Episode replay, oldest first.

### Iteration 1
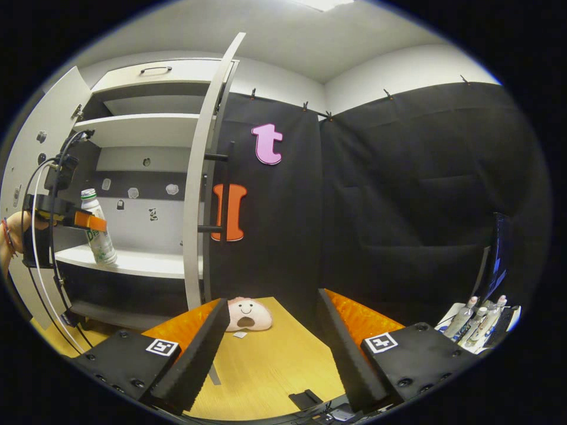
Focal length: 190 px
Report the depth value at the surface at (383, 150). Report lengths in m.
0.947 m
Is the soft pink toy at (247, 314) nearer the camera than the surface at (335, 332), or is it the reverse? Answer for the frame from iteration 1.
the surface at (335, 332)
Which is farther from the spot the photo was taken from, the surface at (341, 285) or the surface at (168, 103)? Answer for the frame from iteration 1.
the surface at (341, 285)

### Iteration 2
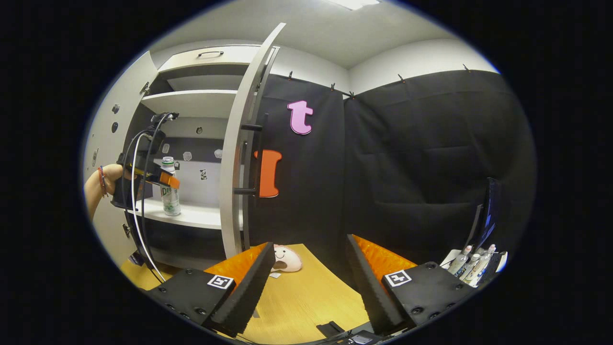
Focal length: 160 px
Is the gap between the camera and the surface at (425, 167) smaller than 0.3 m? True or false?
false

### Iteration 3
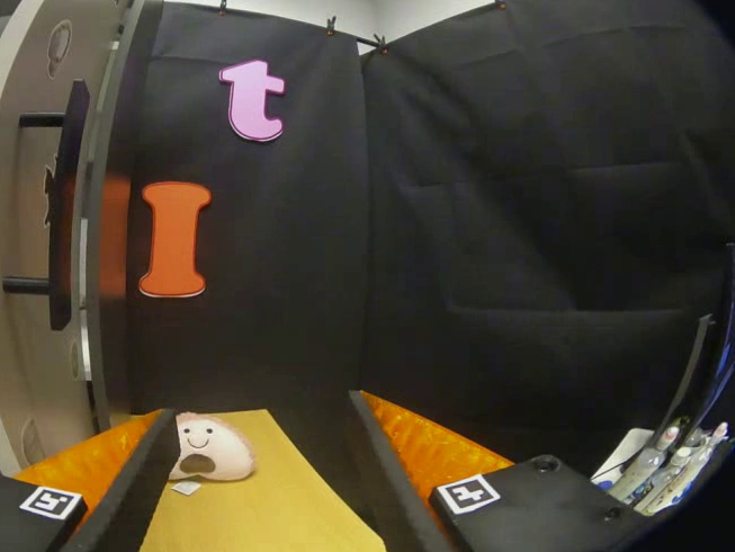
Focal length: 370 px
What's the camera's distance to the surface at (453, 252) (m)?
1.003 m
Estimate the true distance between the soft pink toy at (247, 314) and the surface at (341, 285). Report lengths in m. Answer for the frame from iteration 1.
0.672 m

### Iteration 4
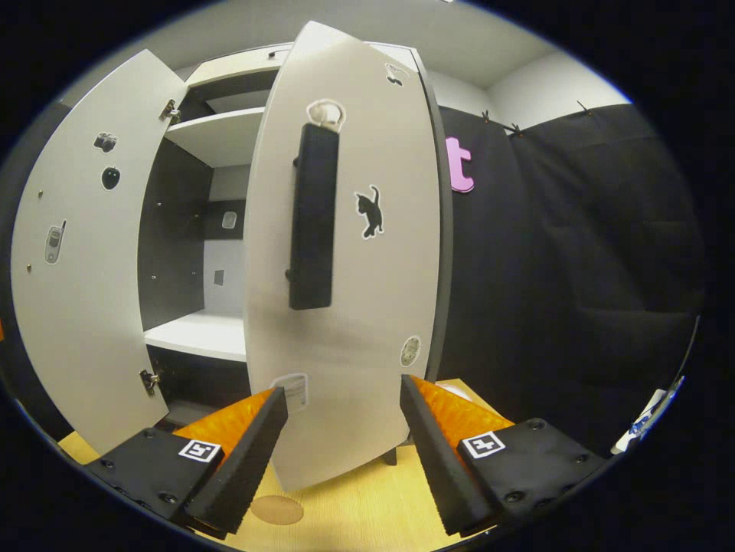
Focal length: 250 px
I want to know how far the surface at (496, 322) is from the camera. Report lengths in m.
0.944 m
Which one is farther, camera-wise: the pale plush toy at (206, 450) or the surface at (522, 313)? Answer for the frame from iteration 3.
the surface at (522, 313)
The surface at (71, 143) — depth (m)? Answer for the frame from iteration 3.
0.120 m
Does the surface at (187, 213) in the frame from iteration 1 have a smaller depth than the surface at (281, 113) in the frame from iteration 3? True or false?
true
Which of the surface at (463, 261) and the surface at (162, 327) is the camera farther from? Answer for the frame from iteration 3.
the surface at (463, 261)
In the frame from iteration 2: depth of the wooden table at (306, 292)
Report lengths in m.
0.448 m
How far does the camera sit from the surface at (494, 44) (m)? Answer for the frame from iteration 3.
0.845 m
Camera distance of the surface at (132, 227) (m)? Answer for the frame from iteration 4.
0.258 m
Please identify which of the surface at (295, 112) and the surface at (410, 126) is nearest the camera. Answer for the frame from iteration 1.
the surface at (410, 126)
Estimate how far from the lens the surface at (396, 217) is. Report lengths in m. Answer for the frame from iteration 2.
0.840 m
